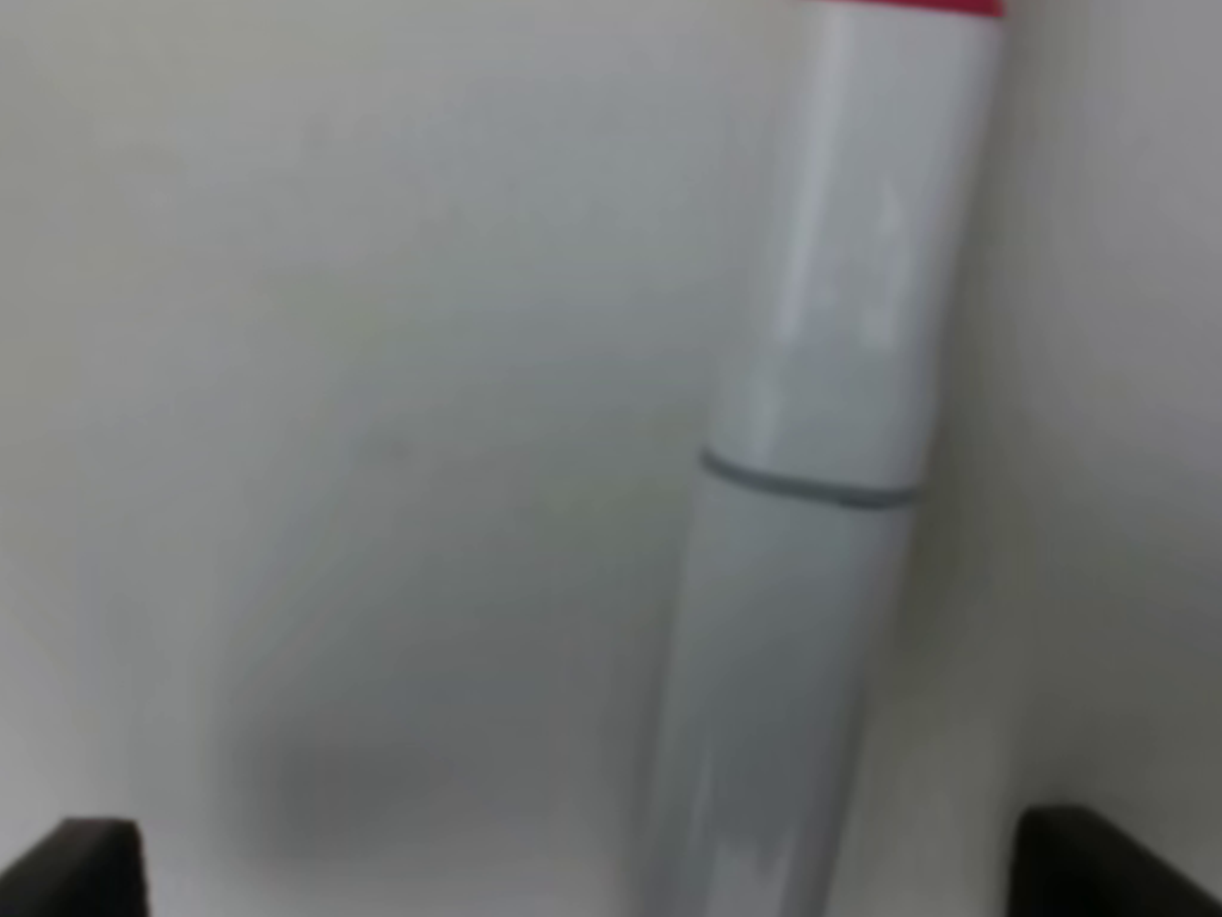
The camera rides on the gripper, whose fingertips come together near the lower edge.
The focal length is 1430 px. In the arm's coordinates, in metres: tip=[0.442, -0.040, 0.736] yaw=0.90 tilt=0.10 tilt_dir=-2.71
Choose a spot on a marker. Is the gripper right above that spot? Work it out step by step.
Marker: at (798, 660)
Going straight down, the gripper lands at: (597, 799)
Gap right in the image ≈ 0.017 m
Gap up in the image ≈ 0.019 m
Image right, in the arm's axes = (cos(yaw), sin(yaw)) = (cos(0.90), sin(0.90)) = (0.622, 0.783)
Image up, in the arm's axes = (-sin(yaw), cos(yaw)) = (-0.783, 0.622)
Move = gap right × image right + gap up × image up = 0.017 × (0.622, 0.783) + 0.019 × (-0.783, 0.622) = (-0.004, 0.025) m
Goal = tip + move = (0.442, -0.040) + (-0.004, 0.025) = (0.438, -0.015) m
Distance to move = √((-0.004)² + 0.025²) = 0.025 m
Lined up (within 0.02 m)? 0.025 ≥ 0.02, so no
